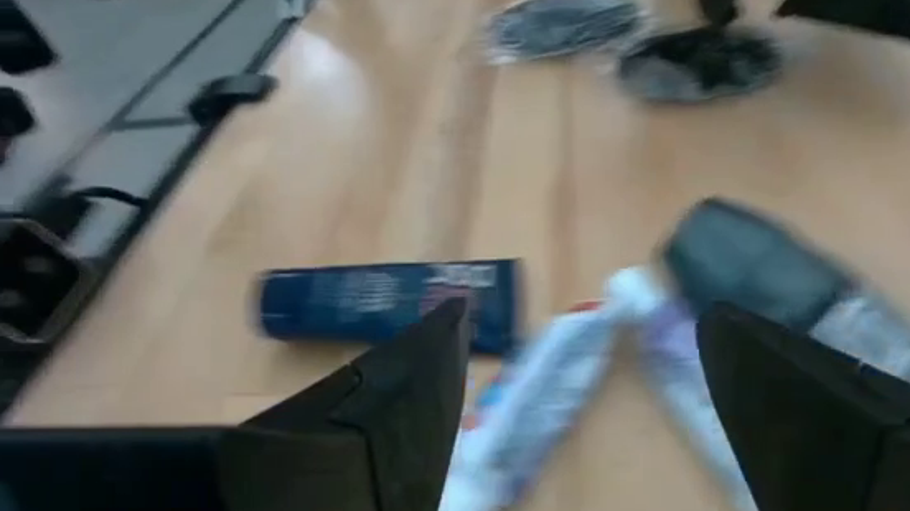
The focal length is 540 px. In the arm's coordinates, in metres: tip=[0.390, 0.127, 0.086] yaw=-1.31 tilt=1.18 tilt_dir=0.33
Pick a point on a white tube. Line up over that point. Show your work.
White tube: at (561, 371)
Where the gripper would land: (612, 489)
Error right in the picture ~ -0.013 m
Error up in the picture ~ 0.037 m
Picture right, in the arm's axes = (cos(yaw), sin(yaw)) = (cos(-1.31), sin(-1.31)) = (0.258, -0.966)
Picture up, in the arm's axes = (-sin(yaw), cos(yaw)) = (0.966, 0.258)
Move = error right * picture right + error up * picture up = -0.013 * (0.258, -0.966) + 0.037 * (0.966, 0.258) = (0.032, 0.022) m
New position = tip + move = (0.390, 0.127) + (0.032, 0.022) = (0.422, 0.149) m
Length of the move = sqrt(0.032**2 + 0.022**2) = 0.039 m
Lined up before moving (within 0.02 m)? 0.039 >= 0.02, so no
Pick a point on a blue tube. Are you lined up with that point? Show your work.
Blue tube: at (388, 302)
Where the gripper would land: (612, 489)
Error right in the picture ~ -0.079 m
Error up in the picture ~ 0.068 m
Picture right, in the arm's axes = (cos(yaw), sin(yaw)) = (cos(-1.31), sin(-1.31)) = (0.258, -0.966)
Picture up, in the arm's axes = (-sin(yaw), cos(yaw)) = (0.966, 0.258)
Move = error right * picture right + error up * picture up = -0.079 * (0.258, -0.966) + 0.068 * (0.966, 0.258) = (0.045, 0.094) m
New position = tip + move = (0.390, 0.127) + (0.045, 0.094) = (0.435, 0.221) m
Length of the move = sqrt(0.045**2 + 0.094**2) = 0.104 m
Lined up (within 0.02 m)? 0.104 >= 0.02, so no
